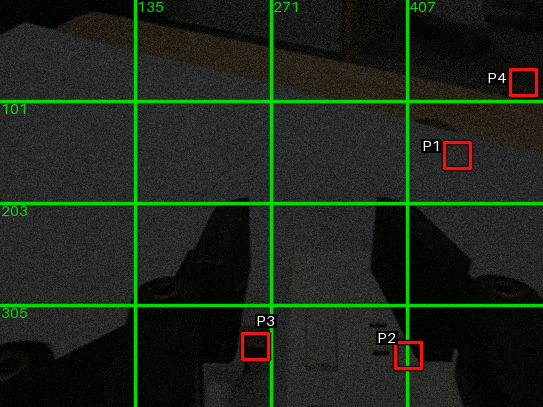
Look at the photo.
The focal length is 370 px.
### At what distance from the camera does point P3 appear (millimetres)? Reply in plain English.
Looking through the camera, point P3 is about 179 millimetres away.

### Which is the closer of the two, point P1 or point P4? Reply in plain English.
For point P1 versus point P4, closer to the camera is point P1.

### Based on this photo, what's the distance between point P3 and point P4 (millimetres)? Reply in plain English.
Point P4 lies at a distance from point P3 of about 1593 millimetres.

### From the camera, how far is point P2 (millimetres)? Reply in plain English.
The range from the camera to point P2 is 161 millimetres.

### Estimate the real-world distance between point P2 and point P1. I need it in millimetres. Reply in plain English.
Straight-line distance, point P2 to point P1: 170 millimetres.

